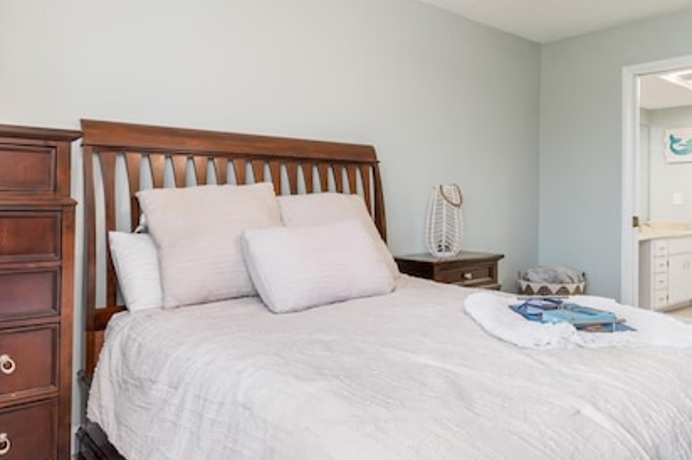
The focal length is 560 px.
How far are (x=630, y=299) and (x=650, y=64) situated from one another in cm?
180

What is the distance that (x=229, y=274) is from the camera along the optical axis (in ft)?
7.43

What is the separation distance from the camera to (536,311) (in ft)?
5.75

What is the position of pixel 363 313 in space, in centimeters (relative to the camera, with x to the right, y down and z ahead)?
(7, 30, 200)

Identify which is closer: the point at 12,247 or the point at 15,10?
the point at 12,247

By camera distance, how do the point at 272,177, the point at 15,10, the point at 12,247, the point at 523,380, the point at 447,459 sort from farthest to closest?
the point at 272,177 > the point at 15,10 > the point at 12,247 > the point at 523,380 > the point at 447,459

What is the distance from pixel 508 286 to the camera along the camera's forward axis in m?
4.52

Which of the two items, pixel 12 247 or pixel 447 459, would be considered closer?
pixel 447 459

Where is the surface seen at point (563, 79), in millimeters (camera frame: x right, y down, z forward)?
(1851, -1280, 4519)

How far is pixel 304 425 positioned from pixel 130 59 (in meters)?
2.15

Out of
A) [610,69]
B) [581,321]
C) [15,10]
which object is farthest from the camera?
[610,69]

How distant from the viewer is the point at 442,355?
4.71 feet

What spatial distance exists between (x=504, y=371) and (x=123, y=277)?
1.57 meters

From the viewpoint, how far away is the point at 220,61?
292 cm

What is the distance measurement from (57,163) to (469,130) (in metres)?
2.91

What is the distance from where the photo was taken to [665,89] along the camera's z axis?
513 centimetres

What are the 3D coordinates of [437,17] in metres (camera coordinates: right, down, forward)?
(0.66, -1.51, 3.87)

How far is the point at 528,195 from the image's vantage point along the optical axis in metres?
4.62

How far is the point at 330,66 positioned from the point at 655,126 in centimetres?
474

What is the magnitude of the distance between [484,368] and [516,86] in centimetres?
369

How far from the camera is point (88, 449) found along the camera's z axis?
2.37m

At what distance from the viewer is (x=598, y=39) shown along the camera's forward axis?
4.25 metres

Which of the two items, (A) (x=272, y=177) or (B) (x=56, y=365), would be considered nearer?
(B) (x=56, y=365)
